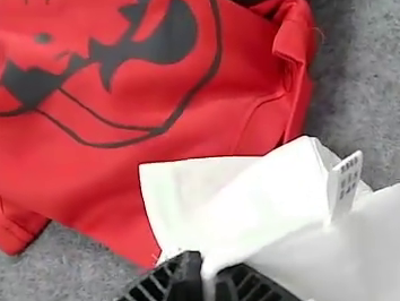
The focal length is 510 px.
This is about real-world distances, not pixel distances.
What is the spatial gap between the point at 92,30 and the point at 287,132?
0.11m

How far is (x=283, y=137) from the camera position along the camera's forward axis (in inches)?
10.74

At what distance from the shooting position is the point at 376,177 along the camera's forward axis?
28.7cm

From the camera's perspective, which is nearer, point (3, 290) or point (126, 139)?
point (126, 139)

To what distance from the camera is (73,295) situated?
0.30 metres

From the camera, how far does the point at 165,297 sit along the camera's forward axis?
0.11m

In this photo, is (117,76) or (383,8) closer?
(117,76)

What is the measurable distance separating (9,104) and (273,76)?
0.14 m

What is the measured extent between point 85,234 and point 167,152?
0.295 ft

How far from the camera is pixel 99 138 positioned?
26.4cm

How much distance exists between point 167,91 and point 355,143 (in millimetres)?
116

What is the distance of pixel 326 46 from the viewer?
32.1cm

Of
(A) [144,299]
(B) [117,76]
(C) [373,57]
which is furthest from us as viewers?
(C) [373,57]

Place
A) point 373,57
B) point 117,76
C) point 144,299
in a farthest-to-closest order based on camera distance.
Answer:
point 373,57, point 117,76, point 144,299

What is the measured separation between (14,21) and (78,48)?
40mm

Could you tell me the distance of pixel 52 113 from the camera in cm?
26.9

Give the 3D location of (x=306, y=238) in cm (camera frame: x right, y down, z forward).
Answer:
(3.1, 2.5, 14.5)

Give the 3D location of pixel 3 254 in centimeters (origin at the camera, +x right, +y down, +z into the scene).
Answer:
(-12.0, 6.5, 32.1)

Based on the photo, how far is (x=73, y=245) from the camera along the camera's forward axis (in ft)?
1.03

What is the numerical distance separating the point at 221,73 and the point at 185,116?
0.03m

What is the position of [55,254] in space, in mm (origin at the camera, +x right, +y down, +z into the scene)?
(-87, 63, 314)

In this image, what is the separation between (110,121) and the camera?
0.855ft

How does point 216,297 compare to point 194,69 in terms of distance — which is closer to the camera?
point 216,297
